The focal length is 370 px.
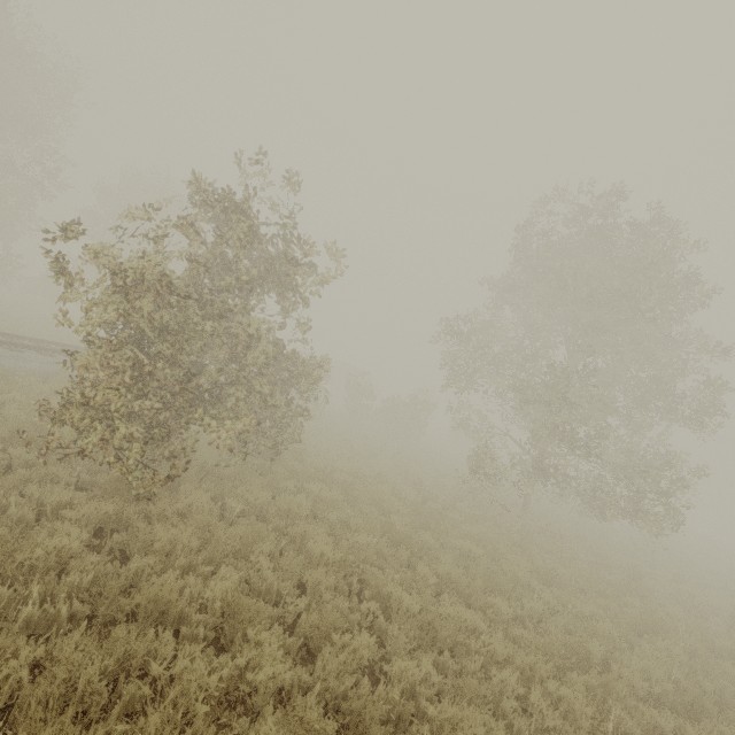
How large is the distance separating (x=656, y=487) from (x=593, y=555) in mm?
4242

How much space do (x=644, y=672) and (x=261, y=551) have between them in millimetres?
7734

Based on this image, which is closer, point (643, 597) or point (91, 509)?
point (91, 509)

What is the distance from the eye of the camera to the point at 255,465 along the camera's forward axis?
10594mm

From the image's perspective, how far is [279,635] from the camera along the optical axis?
4.62m

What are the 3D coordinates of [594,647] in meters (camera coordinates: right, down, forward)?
(4.08, 5.04, 6.62)

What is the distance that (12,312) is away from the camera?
2183 cm

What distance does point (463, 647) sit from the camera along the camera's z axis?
598cm

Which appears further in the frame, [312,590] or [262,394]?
[262,394]

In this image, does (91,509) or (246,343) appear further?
(246,343)

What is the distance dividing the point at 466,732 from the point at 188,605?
3512 millimetres

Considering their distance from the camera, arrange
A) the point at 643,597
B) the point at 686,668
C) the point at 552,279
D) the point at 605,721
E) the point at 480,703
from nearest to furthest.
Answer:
1. the point at 480,703
2. the point at 605,721
3. the point at 686,668
4. the point at 643,597
5. the point at 552,279

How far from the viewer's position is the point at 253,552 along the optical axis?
644cm

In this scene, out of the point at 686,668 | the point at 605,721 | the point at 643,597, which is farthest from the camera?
the point at 643,597

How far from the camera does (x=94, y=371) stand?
224 inches

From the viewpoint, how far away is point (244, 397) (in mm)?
8562

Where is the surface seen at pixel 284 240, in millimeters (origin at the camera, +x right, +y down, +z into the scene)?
(-2009, -3062, 8867)

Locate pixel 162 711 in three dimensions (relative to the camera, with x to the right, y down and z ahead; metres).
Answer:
(-1.76, 2.96, 3.16)

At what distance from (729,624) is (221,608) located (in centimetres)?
1541

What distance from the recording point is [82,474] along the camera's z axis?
6.86 meters

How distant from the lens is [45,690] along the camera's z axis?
310 centimetres

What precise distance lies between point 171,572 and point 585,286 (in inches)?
611
